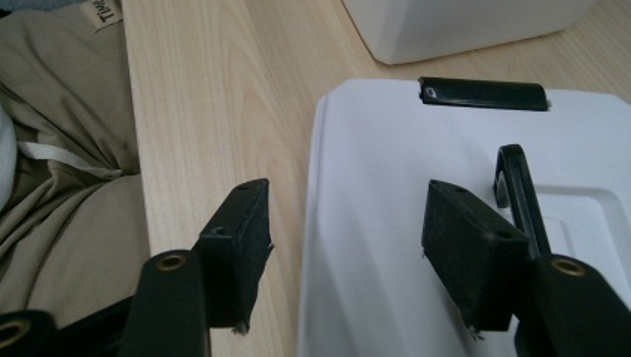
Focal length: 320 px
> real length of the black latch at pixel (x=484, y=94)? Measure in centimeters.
~6.7 cm
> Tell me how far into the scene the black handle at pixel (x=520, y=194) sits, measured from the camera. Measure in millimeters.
~91 mm
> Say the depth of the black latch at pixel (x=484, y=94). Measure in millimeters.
~170 mm
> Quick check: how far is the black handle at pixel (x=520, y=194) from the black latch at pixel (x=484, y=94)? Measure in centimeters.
~9.8 cm
